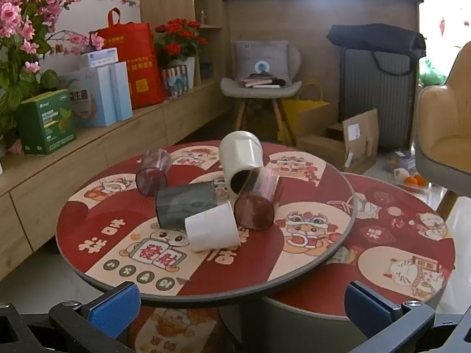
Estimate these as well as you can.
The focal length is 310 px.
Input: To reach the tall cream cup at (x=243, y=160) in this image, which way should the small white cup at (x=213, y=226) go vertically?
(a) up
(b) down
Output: a
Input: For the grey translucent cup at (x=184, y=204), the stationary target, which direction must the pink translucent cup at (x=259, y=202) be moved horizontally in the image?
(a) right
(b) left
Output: b
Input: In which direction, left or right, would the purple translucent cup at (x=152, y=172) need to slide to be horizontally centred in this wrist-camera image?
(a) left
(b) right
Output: b
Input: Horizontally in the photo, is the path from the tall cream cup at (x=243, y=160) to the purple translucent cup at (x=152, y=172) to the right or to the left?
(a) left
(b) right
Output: a
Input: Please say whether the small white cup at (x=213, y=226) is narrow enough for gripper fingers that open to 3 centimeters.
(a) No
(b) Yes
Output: a
